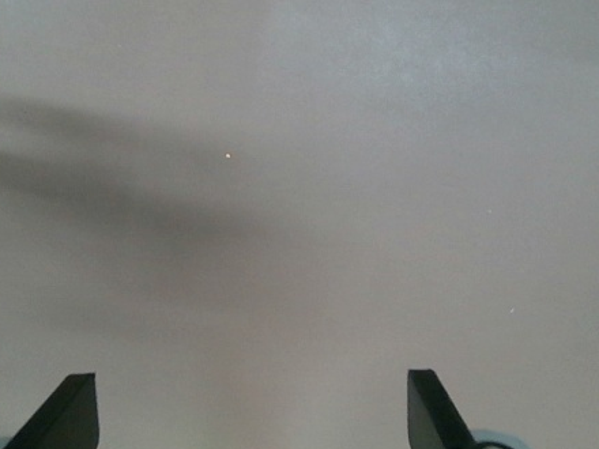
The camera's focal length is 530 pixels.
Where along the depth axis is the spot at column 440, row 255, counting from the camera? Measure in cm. 63.6 cm
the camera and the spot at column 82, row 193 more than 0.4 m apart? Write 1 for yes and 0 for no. 1
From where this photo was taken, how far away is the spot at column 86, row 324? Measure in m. 0.669 m
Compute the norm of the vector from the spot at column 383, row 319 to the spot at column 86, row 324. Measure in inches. 14.7 in
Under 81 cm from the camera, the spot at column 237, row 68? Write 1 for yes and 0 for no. 1
